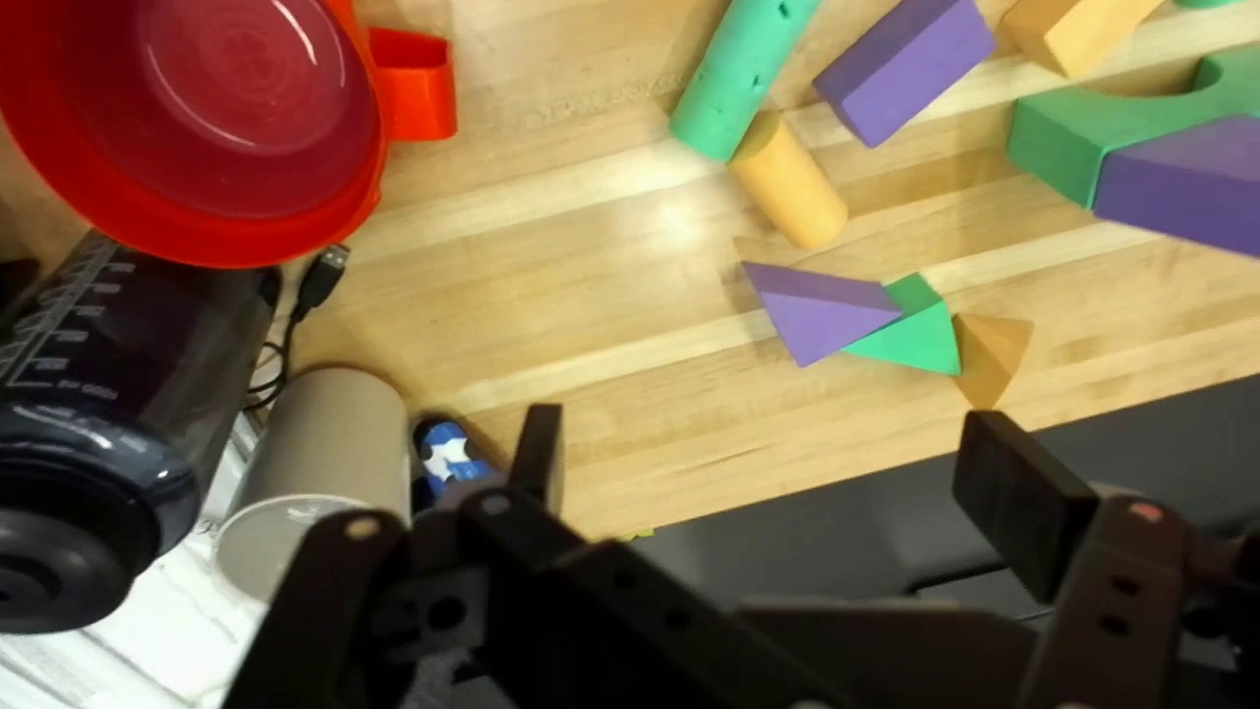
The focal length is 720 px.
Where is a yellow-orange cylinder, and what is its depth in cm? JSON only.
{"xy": [787, 182], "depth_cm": 38.6}
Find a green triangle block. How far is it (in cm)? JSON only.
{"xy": [915, 330], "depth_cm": 47.0}
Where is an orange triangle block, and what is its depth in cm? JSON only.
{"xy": [989, 355], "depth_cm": 48.0}
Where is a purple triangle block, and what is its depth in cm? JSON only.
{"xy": [827, 307], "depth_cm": 44.9}
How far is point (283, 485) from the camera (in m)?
0.36
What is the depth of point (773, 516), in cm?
203.9
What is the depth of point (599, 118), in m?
0.39
